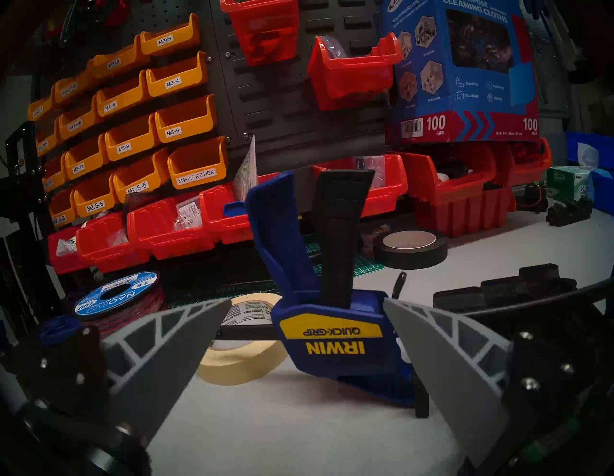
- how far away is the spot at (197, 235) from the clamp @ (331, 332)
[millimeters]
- About 224 mm.
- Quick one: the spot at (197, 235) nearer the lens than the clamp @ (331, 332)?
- Nope.
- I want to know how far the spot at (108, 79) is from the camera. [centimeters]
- About 32.1 cm.
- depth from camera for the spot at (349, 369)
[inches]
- About 5.4 in.
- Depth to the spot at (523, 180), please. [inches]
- About 12.3 in.
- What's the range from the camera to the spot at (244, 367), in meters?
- About 0.185 m.
